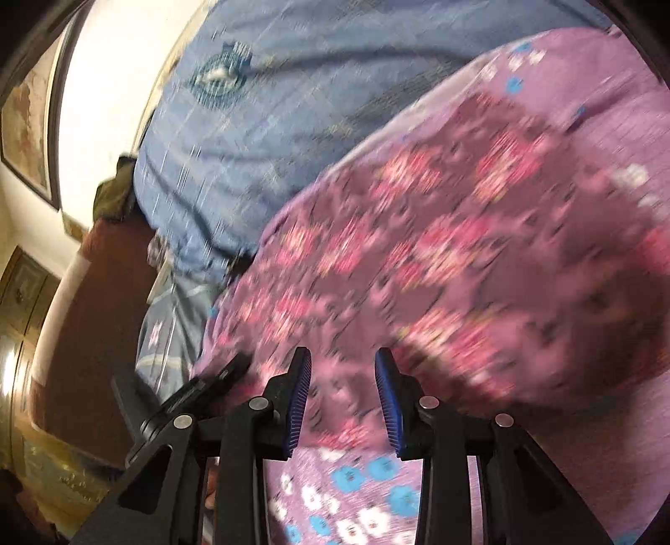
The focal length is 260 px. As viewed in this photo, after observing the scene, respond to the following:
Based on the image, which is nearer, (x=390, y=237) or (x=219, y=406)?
(x=390, y=237)

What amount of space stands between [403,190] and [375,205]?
0.104 ft

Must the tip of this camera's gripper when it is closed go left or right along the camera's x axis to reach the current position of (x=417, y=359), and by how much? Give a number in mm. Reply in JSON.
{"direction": "right", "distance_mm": 40}

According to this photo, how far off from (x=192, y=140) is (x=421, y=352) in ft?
1.75

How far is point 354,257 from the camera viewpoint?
0.716ft

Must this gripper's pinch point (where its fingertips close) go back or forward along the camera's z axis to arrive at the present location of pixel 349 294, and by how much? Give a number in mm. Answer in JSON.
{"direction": "forward", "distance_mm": 71}

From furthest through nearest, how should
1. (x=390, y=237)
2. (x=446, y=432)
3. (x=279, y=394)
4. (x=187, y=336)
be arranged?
(x=187, y=336) > (x=390, y=237) > (x=279, y=394) > (x=446, y=432)

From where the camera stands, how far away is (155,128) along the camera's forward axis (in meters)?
0.40

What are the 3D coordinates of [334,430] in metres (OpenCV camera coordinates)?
(-0.004, 0.097, 0.155)

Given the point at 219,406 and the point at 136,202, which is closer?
the point at 219,406

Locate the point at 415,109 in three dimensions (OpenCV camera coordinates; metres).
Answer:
(0.097, -0.228, 0.264)

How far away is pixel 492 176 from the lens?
144 millimetres

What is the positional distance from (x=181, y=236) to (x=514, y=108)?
0.69m

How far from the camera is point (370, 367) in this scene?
156 millimetres

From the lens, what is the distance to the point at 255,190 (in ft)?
1.38

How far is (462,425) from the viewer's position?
65 millimetres

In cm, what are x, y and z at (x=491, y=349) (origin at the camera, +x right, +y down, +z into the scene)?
(6.9, 2.8, 10.0)

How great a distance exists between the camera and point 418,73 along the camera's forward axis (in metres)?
0.23

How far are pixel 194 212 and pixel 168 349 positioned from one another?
314 millimetres

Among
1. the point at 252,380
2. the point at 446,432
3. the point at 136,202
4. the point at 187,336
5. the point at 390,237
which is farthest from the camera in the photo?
the point at 136,202

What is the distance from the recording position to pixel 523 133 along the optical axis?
12.9 centimetres

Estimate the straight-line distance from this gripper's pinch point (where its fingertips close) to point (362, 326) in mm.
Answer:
48

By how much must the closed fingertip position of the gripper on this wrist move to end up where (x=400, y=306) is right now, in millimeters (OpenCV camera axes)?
(37, -25, 28)

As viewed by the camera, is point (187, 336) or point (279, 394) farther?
point (187, 336)

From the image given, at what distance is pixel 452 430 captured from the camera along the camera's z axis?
2.50 inches

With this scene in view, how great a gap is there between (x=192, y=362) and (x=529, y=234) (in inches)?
21.84

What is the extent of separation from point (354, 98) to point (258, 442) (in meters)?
0.37
